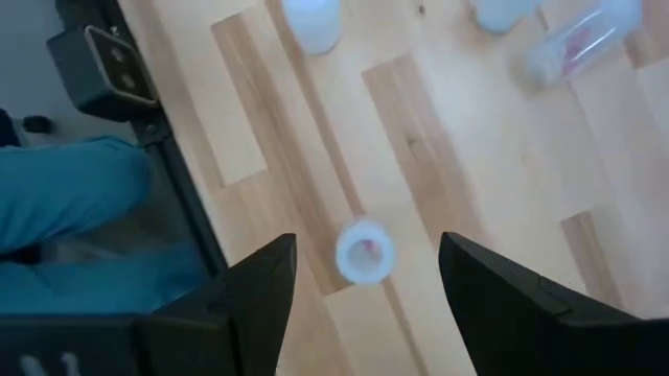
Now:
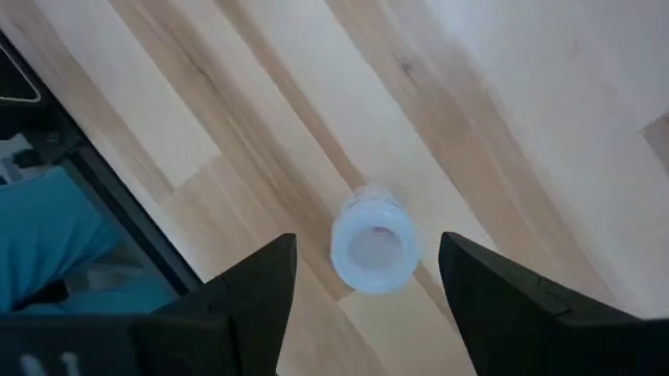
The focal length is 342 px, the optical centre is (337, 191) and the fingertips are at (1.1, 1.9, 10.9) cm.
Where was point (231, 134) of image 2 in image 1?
[277, 157]
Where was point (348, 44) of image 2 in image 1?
[376, 118]
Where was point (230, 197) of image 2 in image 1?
[264, 202]
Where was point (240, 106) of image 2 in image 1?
[290, 139]
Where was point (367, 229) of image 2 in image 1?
[363, 241]
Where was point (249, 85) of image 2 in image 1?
[299, 127]
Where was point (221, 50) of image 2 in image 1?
[286, 98]
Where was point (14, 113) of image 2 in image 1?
[131, 106]
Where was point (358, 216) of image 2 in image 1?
[359, 231]
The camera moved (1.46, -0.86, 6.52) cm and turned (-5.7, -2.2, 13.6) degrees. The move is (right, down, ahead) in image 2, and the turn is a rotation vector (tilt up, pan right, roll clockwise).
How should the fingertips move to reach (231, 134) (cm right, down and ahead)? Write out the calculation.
Same point in image 1: (277, 157)
Lens distortion: small
Without the rotation = (277, 157) rotated by (5.7, 2.2, -13.6) degrees = (279, 137)
Shift in x = 279 − 231 = 48 px
Pixels from centre = 279 − 337 = -58 px
Depth = (focal length × move right − pixels from centre × move ahead) ÷ shift = (342 × 1.46 − (-58) × 6.52) ÷ 48 = (499.32 − (-378.16)) ÷ 48 = 877.48 ÷ 48 = 18.3 cm
Right of the camera = (x − centre x) × depth ÷ focal length = (231 − 337) × 18.3 ÷ 342 = -5.7 cm
Down from the camera = (y − centre y) × depth ÷ focal length = (134 − 191) × 18.3 ÷ 342 = -3.1 cm
Offset = (right, down, depth) − fingertips = (-5.7, -3.1, 18.3) − (1.1, 1.9, 10.9) = (-6.8, -5.0, 7.4) cm
Between the fingers? no
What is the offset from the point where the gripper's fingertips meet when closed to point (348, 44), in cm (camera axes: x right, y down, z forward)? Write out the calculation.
Same point in image 1: (376, 118)
Lens distortion: small
Without the rotation = (376, 118) rotated by (5.7, 2.2, -13.6) degrees = (368, 72)
Shift in y = 72 − 44 = 28 px
Pixels from centre = 72 − 191 = -119 px
Depth = (focal length × move down − pixels from centre × move ahead) ÷ shift = (342 × (-0.86) − (-119) × 6.52) ÷ 28 = (-294.12 − (-775.88)) ÷ 28 = 481.76 ÷ 28 = 17.2 cm
Right of the camera = (x − centre x) × depth ÷ focal length = (348 − 337) × 17.2 ÷ 342 = 0.6 cm
Down from the camera = (y − centre y) × depth ÷ focal length = (44 − 191) × 17.2 ÷ 342 = -7.4 cm
Offset = (right, down, depth) − fingertips = (0.6, -7.4, 17.2) − (1.1, 1.9, 10.9) = (-0.5, -9.3, 6.3) cm
Between the fingers? no
